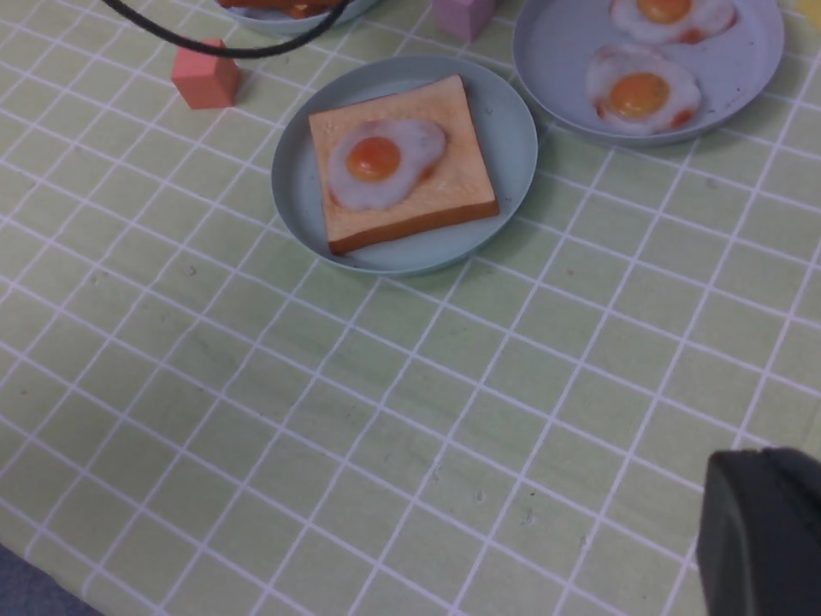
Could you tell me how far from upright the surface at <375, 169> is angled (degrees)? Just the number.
78
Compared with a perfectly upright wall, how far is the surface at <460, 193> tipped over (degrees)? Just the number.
89
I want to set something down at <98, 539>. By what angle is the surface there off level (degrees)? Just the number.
0
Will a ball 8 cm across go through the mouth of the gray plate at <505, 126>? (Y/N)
Y
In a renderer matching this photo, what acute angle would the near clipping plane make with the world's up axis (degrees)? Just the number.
59
